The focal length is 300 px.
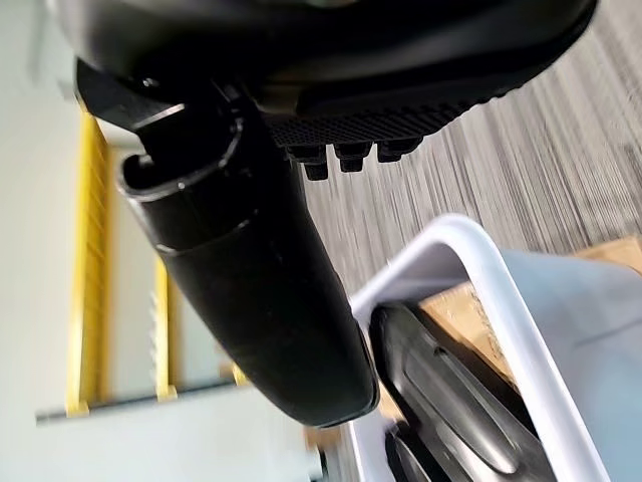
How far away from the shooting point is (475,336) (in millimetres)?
317

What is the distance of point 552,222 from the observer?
63.2cm

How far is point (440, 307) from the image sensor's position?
1.207 feet

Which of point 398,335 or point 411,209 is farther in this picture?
point 411,209

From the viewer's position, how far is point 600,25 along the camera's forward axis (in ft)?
1.755

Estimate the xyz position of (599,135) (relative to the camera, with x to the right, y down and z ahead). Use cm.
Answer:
(51.1, -20.5, 54.8)

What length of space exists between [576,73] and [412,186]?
1.693ft

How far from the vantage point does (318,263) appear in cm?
6.9

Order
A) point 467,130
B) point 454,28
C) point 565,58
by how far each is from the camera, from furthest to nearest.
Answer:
1. point 467,130
2. point 565,58
3. point 454,28

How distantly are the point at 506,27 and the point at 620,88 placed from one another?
71.9 cm

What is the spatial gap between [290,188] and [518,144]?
2.689 feet

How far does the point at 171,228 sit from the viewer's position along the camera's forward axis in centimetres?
5.5

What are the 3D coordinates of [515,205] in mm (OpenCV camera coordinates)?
(458, -100, 708)

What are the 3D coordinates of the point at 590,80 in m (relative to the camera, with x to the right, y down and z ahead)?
(0.505, -0.310, 0.557)

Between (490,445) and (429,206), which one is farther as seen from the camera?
(429,206)

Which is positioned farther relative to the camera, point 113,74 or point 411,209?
point 411,209

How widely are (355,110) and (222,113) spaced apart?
2.7 centimetres

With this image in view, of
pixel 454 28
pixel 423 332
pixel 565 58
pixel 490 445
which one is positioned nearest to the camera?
pixel 454 28

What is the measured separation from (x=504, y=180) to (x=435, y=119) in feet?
2.625

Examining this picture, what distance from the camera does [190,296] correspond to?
63mm

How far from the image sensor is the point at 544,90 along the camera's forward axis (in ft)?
2.093

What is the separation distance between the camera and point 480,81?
55 mm

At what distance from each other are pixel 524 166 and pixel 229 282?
0.811 m
